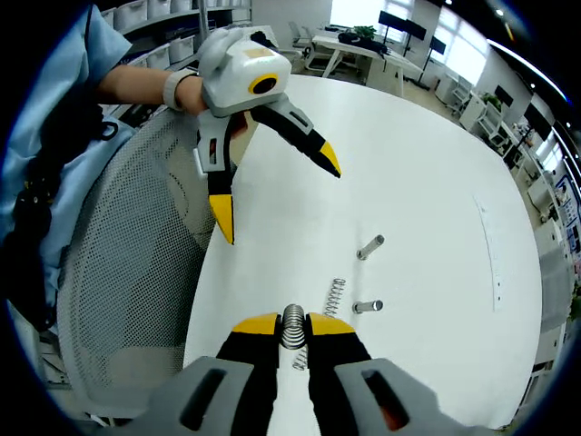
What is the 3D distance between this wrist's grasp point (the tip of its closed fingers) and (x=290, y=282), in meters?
0.116

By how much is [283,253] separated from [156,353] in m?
0.240

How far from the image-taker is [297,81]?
1.707 feet

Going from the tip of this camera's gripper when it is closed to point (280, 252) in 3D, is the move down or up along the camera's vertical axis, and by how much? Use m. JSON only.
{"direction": "up", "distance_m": 0.025}

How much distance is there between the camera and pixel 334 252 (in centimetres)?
26.2

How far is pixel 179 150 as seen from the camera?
238mm

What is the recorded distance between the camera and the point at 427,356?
0.619ft

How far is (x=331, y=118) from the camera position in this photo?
16.16 inches

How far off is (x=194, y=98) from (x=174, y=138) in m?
0.096

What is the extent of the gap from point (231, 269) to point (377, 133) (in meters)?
0.433

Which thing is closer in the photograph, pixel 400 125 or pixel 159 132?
pixel 159 132

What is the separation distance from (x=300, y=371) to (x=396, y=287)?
176 mm

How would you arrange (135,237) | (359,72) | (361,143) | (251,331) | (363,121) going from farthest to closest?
(359,72) → (363,121) → (361,143) → (135,237) → (251,331)

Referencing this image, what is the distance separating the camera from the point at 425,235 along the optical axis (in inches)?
11.04

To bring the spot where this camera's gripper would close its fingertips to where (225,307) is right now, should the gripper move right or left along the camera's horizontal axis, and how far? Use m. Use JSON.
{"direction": "left", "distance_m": 0.092}

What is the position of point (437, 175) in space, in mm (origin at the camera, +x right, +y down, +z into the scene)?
(340, -118, 354)

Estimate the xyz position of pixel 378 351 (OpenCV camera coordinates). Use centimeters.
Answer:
(11.3, 17.1, 19.9)

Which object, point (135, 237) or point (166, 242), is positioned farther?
point (166, 242)

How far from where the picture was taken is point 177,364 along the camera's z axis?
0.632 feet

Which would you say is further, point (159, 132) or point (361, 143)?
point (361, 143)

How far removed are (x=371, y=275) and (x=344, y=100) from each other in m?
0.494

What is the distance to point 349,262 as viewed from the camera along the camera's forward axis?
25.6 centimetres

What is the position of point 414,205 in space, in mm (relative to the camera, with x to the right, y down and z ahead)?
(224, -36, 307)

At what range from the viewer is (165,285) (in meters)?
0.225

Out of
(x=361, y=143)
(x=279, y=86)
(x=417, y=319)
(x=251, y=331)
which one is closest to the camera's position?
(x=251, y=331)

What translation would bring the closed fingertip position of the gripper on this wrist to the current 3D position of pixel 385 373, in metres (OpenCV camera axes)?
(0.027, -0.011, -0.080)

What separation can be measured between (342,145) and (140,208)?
0.377 m
